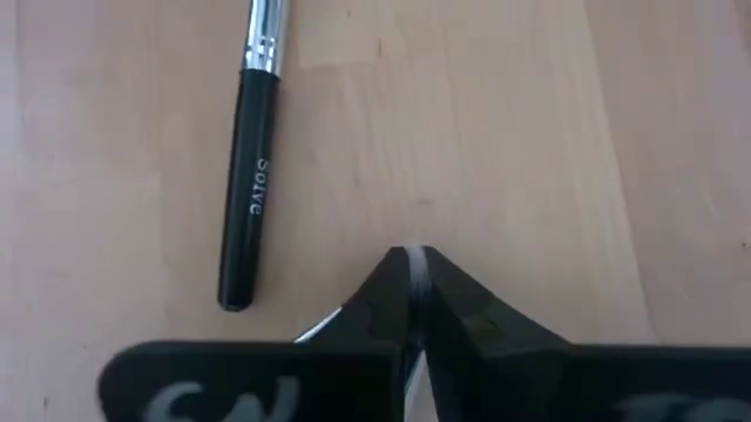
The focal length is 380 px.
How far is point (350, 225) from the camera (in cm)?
11.2
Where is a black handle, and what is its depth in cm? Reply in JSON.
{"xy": [254, 109], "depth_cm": 10.7}
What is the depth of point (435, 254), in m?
0.10
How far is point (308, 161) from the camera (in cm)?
11.6
